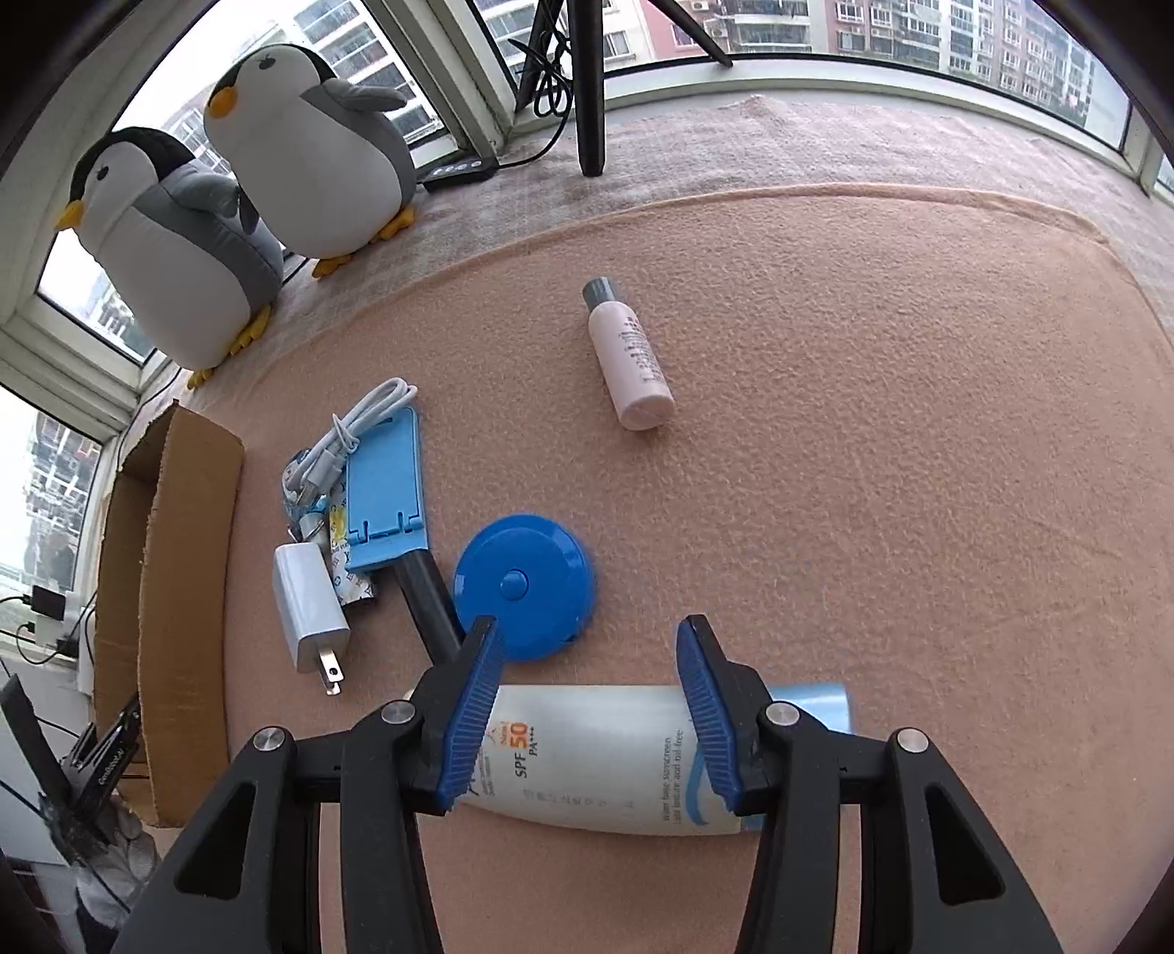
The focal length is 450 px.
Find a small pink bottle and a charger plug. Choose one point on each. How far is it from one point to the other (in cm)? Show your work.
Small pink bottle: pixel (642, 398), depth ≈ 14.7 cm
Charger plug: pixel (315, 627), depth ≈ 14.8 cm
Offset in the image plane ≈ 14.8 cm
Depth offset = 14.8 - 14.7 = 0.1 cm
Total distance = √(offset in the image plane² + depth offset²) = √(14.8² + 0.1²) = 14.8 cm
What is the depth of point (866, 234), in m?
0.17
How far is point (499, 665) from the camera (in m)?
0.11
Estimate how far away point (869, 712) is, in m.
0.11
